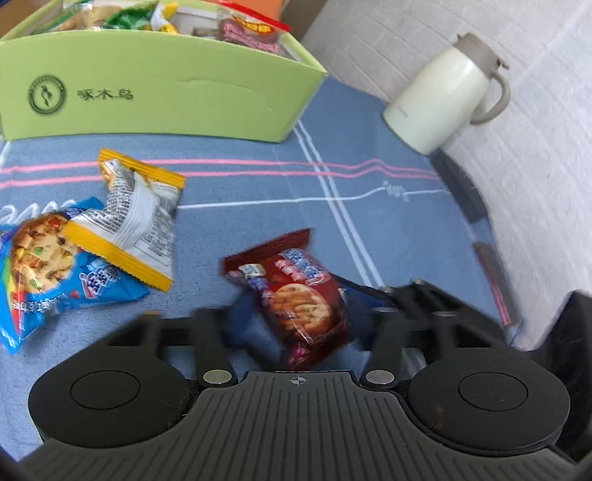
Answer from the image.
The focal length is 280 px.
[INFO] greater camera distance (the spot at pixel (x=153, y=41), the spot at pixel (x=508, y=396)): spot at pixel (x=153, y=41)
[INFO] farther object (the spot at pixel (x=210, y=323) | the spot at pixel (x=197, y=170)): spot at pixel (x=197, y=170)
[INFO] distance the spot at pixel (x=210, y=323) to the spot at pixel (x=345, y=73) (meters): 0.874
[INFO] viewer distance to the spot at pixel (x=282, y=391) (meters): 0.056
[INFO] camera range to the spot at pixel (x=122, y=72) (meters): 0.140
